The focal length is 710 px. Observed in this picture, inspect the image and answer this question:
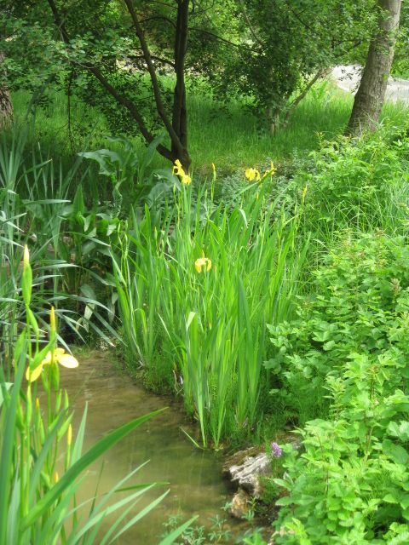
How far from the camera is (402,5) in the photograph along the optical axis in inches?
368

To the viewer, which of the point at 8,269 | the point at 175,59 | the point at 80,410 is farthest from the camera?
the point at 175,59

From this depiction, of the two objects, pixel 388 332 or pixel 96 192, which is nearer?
pixel 388 332

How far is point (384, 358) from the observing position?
99.7 inches

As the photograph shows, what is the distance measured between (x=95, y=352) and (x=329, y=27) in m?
3.43

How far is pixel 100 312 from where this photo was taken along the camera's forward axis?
4.64 meters

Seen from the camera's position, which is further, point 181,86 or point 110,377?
point 181,86

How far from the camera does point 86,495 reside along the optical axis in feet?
9.75

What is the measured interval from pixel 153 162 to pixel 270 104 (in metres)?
1.43

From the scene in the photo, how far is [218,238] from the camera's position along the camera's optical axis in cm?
348

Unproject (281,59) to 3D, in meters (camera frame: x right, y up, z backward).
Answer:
(0.66, 1.84, -6.15)

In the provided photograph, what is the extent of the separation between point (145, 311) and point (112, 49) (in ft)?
7.38

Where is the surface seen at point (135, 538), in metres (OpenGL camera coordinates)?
(-0.26, -1.01, -2.70)

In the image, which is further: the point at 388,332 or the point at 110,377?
the point at 110,377

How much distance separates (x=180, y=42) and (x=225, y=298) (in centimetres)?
351

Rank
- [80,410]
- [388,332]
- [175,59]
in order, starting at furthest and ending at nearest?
[175,59] > [80,410] > [388,332]

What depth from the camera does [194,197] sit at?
600cm

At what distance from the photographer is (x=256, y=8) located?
6.04 m

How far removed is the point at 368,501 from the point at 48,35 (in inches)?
151

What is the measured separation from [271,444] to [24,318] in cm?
185

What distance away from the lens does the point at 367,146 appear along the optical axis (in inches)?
195

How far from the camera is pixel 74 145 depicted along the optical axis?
687cm

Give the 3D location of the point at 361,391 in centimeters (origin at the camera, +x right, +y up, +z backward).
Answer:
(55, -41, -249)
